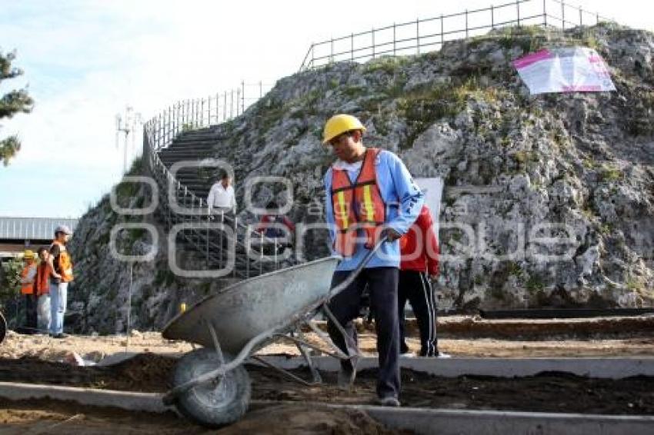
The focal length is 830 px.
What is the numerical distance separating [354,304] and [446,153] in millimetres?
15821

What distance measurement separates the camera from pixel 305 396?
538 centimetres

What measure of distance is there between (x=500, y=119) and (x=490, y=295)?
18.2 ft

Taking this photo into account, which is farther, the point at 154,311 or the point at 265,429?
the point at 154,311

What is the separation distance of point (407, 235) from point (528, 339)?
5.65 m

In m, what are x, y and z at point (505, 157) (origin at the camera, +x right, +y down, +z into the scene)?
(4.31, -1.46, 20.12)

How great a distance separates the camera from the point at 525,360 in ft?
20.4

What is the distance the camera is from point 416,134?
854 inches

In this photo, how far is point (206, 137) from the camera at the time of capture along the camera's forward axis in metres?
30.4

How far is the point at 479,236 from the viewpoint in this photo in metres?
19.0

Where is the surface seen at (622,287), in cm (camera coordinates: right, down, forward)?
(628, 150, 1769)

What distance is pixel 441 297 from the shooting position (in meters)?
18.1

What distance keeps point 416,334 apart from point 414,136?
9576 millimetres

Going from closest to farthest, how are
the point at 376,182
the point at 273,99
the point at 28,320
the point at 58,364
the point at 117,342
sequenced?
the point at 376,182, the point at 58,364, the point at 117,342, the point at 28,320, the point at 273,99

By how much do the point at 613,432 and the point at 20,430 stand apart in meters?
3.18

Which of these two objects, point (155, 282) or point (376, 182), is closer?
point (376, 182)

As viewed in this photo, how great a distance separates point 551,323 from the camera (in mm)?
12891

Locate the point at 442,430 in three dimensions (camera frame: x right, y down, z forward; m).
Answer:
(0.59, 1.08, 4.24)

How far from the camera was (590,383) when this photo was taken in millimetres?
5637

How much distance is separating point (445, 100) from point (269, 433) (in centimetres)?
1928

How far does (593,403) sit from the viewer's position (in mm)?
4809

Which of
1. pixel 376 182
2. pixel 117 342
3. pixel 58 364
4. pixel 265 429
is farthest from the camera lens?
pixel 117 342
